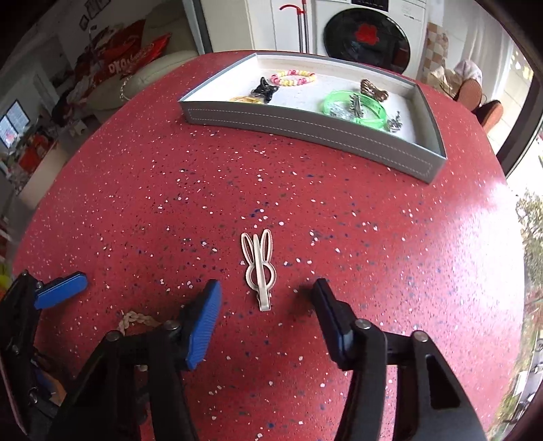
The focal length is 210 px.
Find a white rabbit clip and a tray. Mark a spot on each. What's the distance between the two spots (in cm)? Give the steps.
White rabbit clip: pixel (257, 251), depth ≈ 14.1 cm
Tray: pixel (415, 150), depth ≈ 13.4 cm
Gap across the image ≈ 15.7 cm
Depth gap = 14.1 - 13.4 = 0.7 cm
Distance = √(gap across the image² + depth gap²) = √(15.7² + 0.7²) = 15.7 cm
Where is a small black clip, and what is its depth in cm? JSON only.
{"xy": [266, 89], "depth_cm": 21.9}
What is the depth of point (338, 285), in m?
0.13
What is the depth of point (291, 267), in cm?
13.5
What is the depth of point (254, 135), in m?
0.20
